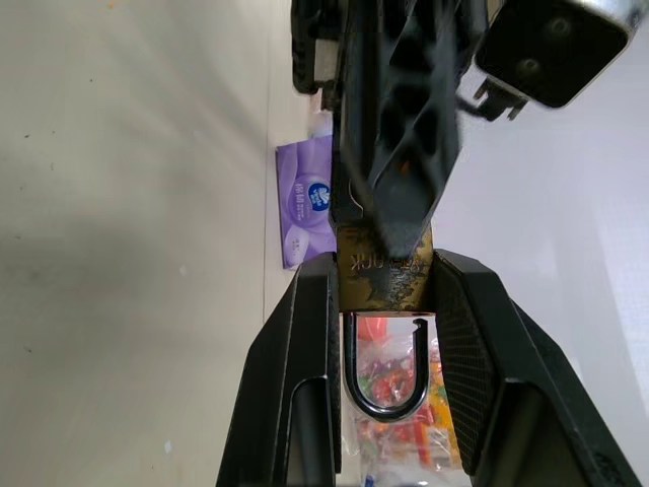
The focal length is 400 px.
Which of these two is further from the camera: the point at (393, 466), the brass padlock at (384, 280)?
The point at (393, 466).
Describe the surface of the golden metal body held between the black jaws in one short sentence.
It is worn, with dark blotches and raised lettering.
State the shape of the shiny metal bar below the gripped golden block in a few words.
A U shape
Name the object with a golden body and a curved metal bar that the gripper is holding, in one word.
Padlock
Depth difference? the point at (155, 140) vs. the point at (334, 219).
5 in.
